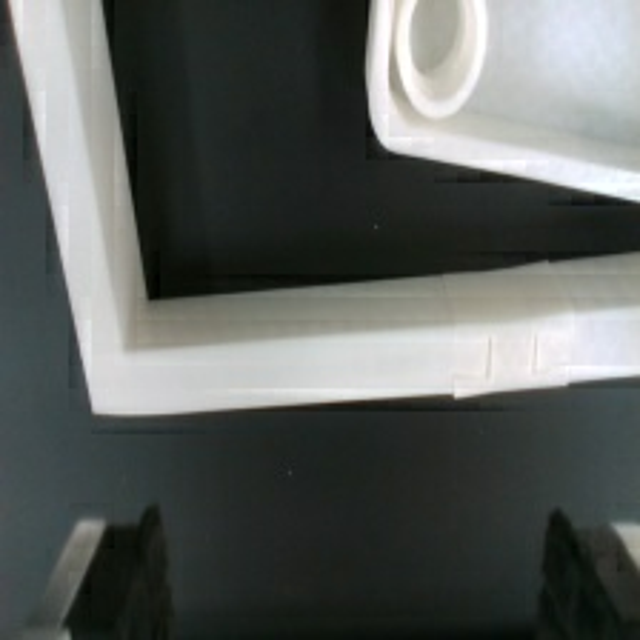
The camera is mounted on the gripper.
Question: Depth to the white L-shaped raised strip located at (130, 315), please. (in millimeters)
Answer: approx. 216 mm

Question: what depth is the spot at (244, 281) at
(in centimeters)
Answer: approx. 23.2 cm

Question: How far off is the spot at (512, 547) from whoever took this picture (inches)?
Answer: approx. 10.8 in

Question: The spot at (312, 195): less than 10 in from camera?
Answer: yes

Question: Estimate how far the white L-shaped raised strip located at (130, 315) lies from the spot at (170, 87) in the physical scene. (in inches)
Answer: approx. 2.5 in

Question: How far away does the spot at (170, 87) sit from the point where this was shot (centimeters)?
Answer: approx. 20.7 cm

